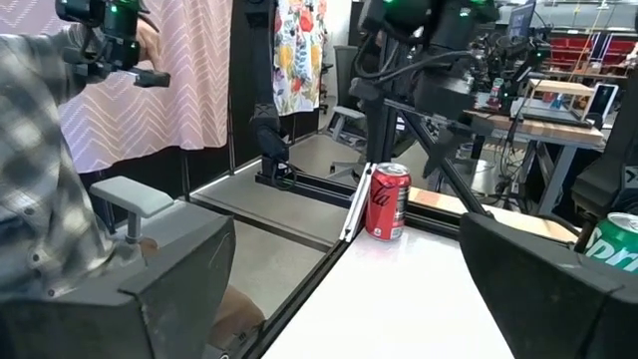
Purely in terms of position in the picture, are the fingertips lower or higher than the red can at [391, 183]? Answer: lower
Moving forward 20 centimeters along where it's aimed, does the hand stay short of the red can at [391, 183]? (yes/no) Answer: yes
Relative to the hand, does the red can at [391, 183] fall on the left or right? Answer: right
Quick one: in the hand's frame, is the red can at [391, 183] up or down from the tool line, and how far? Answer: down 12.9 centimeters
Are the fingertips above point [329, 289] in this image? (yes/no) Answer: yes
